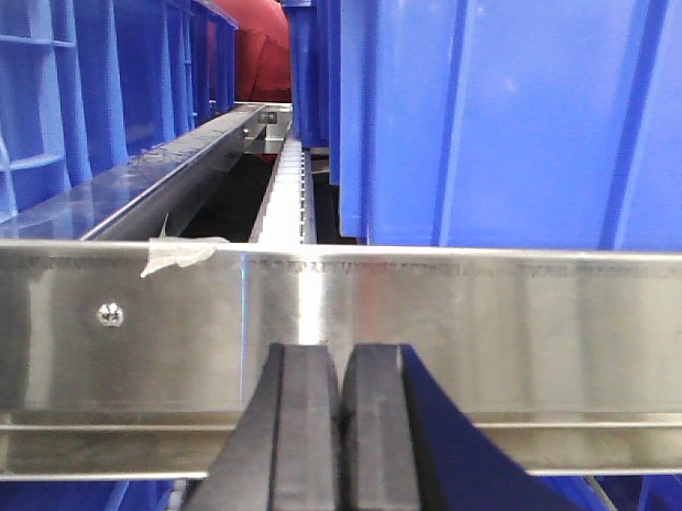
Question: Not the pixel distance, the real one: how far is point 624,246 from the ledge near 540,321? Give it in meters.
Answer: roughly 0.050 m

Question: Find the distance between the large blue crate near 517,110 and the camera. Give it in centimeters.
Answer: Around 20.3 cm.

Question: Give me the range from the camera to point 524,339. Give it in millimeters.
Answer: 216 mm.

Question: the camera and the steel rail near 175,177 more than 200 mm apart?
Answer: Yes

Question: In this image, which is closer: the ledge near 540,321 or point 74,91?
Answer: That's the ledge near 540,321.

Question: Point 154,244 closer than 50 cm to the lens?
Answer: Yes

